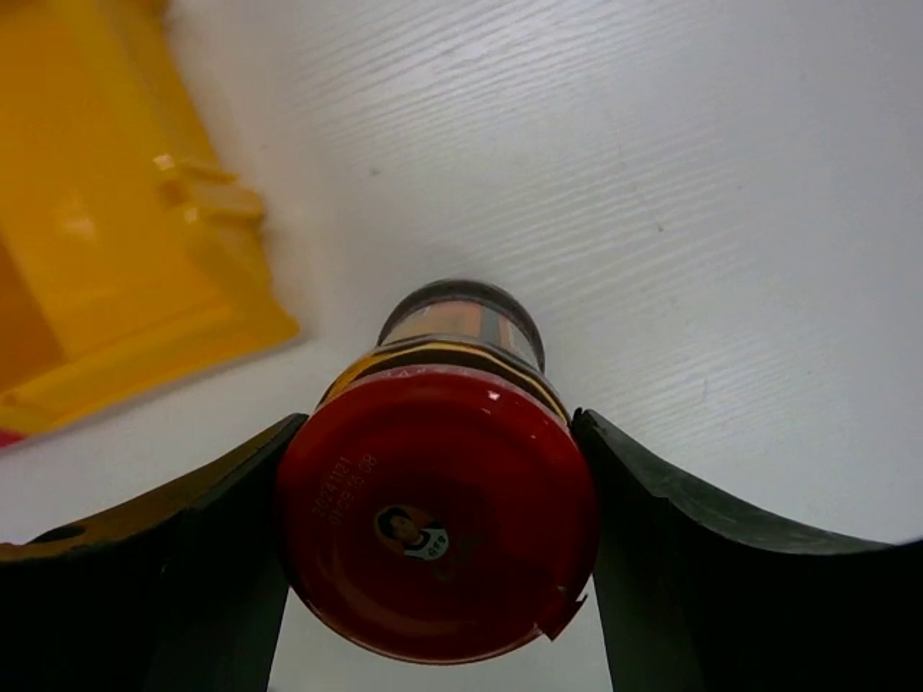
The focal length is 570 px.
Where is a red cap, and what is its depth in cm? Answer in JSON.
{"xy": [437, 500], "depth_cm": 10.3}
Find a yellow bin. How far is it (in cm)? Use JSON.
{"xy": [136, 280], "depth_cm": 24.4}
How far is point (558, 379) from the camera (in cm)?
25.9
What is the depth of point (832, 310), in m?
0.251
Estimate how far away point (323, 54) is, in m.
0.228
